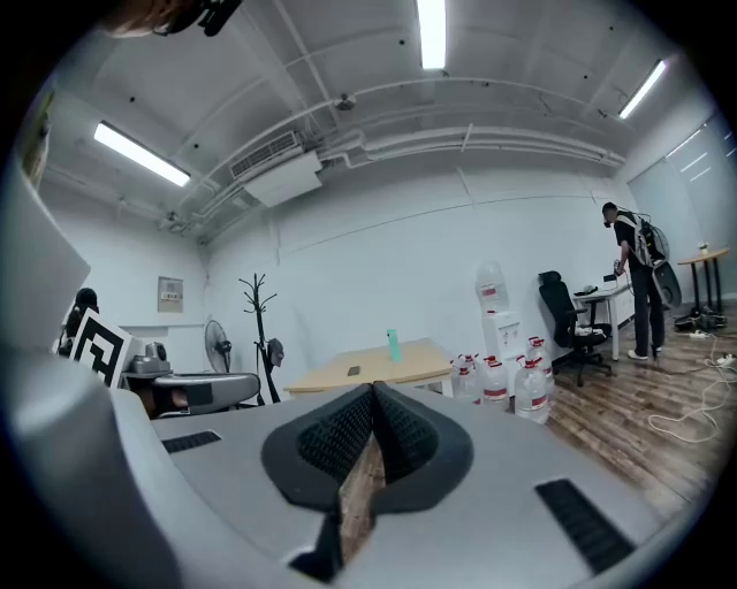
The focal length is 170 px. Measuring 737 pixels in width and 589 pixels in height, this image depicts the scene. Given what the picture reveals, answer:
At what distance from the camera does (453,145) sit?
1691 millimetres

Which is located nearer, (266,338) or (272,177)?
(272,177)

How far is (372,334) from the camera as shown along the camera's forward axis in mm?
2155

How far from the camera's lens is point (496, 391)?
134.1 centimetres

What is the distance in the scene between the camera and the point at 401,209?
219.6 centimetres

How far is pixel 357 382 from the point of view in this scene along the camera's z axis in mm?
1004

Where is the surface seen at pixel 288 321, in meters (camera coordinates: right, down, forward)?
(-1.187, 0.308, 2.414)

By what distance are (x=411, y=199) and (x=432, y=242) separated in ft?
2.29

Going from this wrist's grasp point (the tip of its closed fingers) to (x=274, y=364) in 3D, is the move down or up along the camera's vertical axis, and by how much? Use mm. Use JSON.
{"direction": "down", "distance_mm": 645}

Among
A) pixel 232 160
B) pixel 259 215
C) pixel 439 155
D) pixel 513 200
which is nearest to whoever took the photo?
pixel 232 160

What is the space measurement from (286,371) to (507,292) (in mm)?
3075

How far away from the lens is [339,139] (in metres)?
1.72

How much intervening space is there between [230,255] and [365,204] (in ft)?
8.84

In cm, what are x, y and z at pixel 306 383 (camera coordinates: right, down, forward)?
(-44.1, 58.5, 112.4)

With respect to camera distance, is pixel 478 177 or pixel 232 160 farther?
pixel 478 177

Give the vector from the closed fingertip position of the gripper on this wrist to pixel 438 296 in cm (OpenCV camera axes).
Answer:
(83.3, -10.5, 192.0)

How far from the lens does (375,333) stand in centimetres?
214.6

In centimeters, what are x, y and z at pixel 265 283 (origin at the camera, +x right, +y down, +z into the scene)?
(-166.1, -27.2, 254.2)

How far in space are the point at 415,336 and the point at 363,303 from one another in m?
0.76

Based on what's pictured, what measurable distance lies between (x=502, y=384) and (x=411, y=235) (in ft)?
6.46

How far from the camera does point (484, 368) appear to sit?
148.4 cm

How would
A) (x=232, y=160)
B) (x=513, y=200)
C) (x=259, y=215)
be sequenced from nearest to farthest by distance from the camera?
(x=232, y=160) < (x=513, y=200) < (x=259, y=215)

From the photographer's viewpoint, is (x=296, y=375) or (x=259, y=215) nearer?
(x=296, y=375)

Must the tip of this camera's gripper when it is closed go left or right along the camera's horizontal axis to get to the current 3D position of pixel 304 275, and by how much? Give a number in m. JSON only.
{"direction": "left", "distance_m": 0.923}

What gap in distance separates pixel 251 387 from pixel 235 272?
11.533 feet

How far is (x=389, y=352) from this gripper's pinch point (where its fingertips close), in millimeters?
1611

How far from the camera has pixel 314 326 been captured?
2.32 meters
